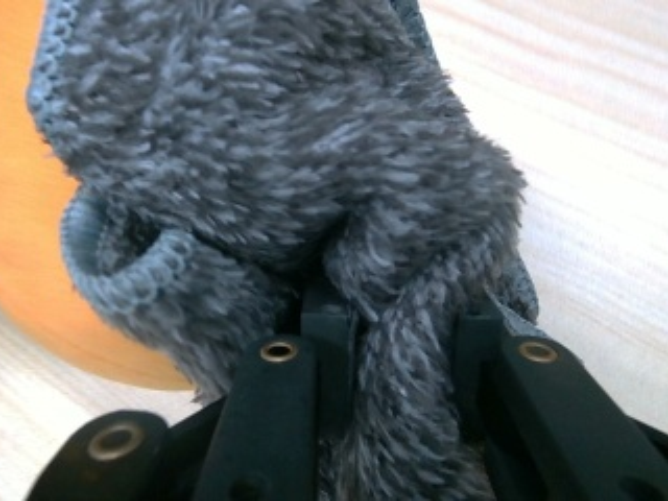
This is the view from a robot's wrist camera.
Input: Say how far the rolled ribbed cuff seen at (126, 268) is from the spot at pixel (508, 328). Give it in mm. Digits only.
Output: 69
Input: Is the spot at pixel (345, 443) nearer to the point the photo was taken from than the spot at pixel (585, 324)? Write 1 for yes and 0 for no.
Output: 1
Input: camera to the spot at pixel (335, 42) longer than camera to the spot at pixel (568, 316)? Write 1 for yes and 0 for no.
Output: 0
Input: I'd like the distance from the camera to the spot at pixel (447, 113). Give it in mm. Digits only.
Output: 81
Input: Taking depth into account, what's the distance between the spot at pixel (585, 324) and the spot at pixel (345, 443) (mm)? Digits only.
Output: 111
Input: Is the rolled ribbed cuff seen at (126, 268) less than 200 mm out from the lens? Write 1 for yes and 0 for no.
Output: 1
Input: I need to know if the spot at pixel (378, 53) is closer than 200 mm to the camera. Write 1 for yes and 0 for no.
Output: 1
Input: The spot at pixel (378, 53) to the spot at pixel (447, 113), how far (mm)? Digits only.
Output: 16
